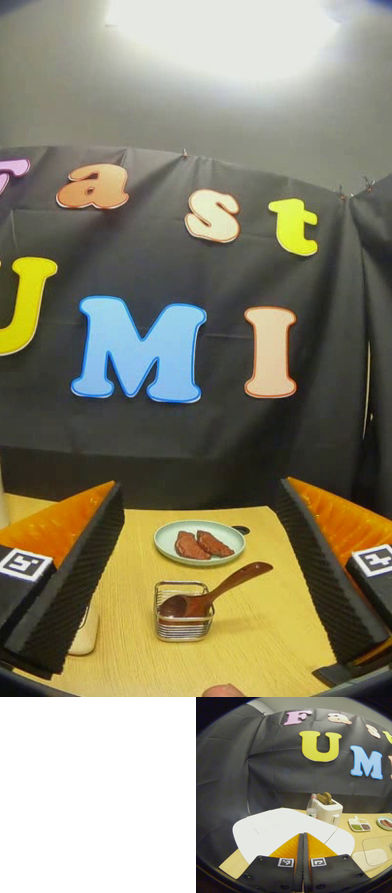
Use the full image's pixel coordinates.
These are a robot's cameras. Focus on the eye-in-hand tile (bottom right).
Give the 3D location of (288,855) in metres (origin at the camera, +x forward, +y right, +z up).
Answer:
(0.077, -0.009, -0.079)

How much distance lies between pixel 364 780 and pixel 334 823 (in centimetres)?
48.3

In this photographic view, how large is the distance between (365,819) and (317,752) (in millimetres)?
739

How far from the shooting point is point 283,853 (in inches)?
3.28

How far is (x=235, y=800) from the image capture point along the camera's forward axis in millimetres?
668

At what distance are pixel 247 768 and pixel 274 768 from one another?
1.041 ft

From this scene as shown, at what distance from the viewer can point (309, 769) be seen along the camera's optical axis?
0.65m

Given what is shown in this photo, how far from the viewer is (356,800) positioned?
0.60m

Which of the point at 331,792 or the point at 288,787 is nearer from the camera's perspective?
the point at 331,792

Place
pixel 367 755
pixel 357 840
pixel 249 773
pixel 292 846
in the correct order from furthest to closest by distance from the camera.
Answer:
pixel 249 773 > pixel 367 755 > pixel 357 840 > pixel 292 846

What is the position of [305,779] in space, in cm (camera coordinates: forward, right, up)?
(67.4, 8.6, 13.9)

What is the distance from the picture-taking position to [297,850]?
3.45 inches

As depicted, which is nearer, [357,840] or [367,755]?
[357,840]

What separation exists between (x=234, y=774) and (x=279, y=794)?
1.554 ft

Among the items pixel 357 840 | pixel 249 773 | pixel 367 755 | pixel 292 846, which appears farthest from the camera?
pixel 249 773

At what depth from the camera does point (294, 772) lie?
0.68m

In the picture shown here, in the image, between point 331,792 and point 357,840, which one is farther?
point 331,792

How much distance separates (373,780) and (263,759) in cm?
102.5

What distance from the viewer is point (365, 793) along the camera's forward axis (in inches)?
21.88

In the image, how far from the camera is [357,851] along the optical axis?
0.822 ft

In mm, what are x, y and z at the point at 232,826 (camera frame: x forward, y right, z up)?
(593, -569, -316)

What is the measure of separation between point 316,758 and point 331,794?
1.150 feet

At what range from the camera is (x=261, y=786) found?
79.1cm
